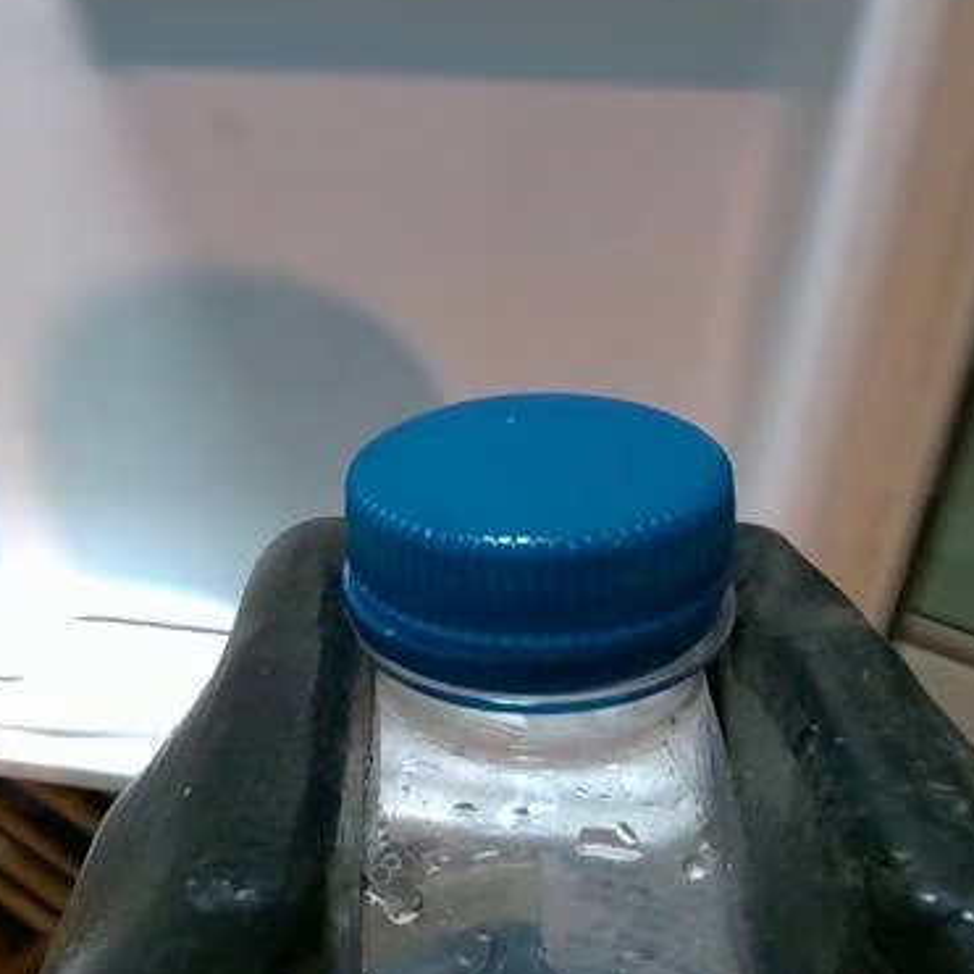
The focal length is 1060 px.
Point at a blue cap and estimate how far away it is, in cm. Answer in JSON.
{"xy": [539, 542], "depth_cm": 6.7}
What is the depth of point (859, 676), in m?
0.07
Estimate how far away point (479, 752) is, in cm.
7.7
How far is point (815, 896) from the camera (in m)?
0.06
